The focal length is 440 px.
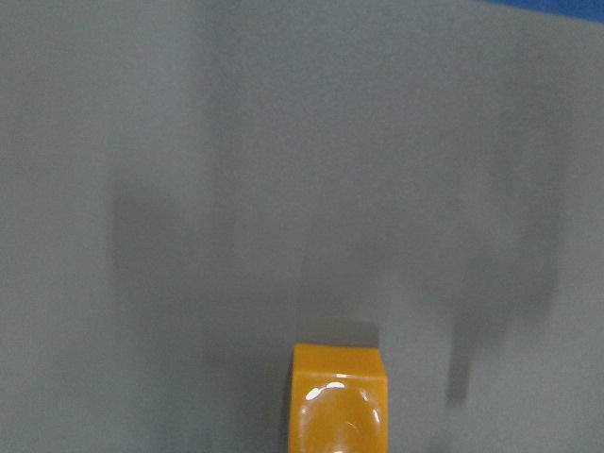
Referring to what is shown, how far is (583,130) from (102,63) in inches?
6.04

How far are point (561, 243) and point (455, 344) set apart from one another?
5.0 centimetres

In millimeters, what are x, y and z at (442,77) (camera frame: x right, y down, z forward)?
(43, -46, 136)

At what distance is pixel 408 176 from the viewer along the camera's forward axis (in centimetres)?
14.3

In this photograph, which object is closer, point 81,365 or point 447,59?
point 447,59

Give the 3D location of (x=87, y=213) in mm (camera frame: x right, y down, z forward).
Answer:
(-72, -4, 146)

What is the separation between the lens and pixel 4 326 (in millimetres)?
156

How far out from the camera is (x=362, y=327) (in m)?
0.155

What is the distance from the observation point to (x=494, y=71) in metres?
0.135

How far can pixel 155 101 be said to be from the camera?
0.452 feet

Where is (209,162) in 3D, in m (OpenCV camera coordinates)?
(-0.031, -0.020, 0.142)

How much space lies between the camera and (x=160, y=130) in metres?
0.140

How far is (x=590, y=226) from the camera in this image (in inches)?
5.77

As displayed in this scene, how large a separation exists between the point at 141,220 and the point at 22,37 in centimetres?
6.6

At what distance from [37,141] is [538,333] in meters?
0.183

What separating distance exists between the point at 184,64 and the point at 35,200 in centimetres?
6.8

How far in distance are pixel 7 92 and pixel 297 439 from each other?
0.143 m

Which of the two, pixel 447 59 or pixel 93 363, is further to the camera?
pixel 93 363

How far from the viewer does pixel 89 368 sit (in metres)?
0.160

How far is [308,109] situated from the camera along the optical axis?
0.453 ft
